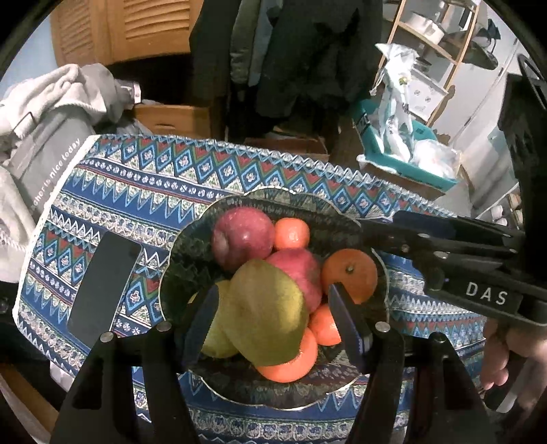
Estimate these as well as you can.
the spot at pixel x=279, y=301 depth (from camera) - 5.1 in
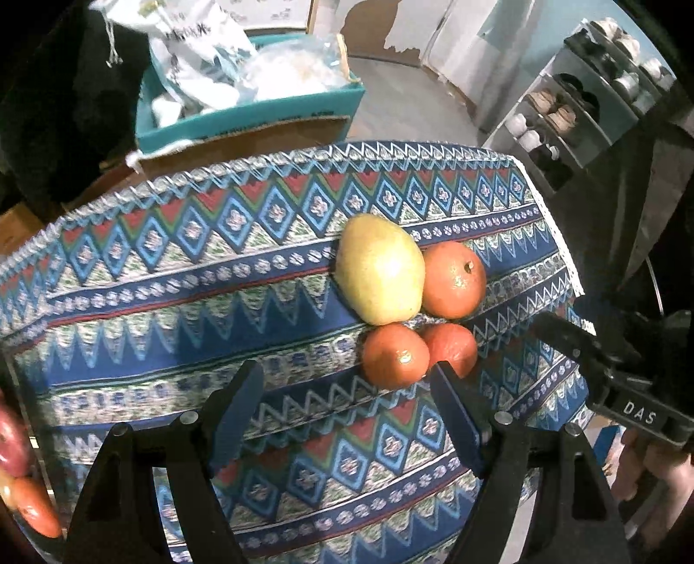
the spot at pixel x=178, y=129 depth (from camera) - 9.6 in
